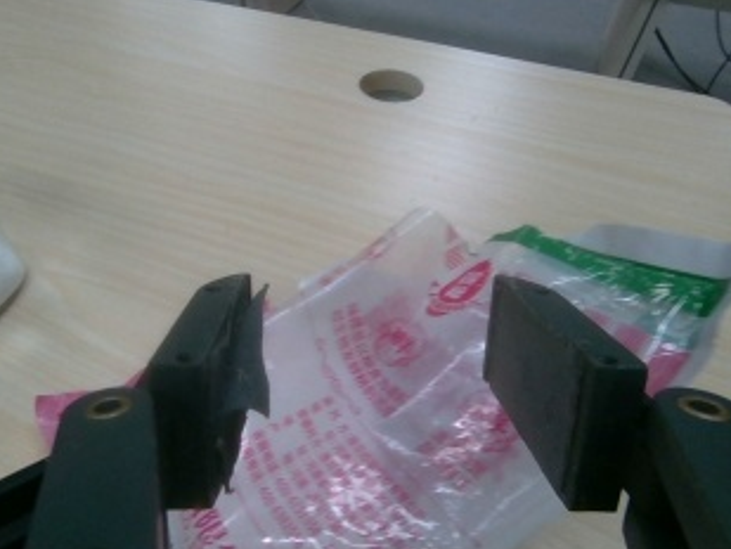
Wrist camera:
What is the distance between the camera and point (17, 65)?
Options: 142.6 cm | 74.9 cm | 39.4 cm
39.4 cm
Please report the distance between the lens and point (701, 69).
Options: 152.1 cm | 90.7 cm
152.1 cm
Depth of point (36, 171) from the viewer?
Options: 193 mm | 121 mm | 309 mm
309 mm
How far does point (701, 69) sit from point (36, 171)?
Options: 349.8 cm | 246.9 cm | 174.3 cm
174.3 cm
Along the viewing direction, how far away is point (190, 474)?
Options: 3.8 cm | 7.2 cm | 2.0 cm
7.2 cm
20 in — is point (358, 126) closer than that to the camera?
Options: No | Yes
Yes
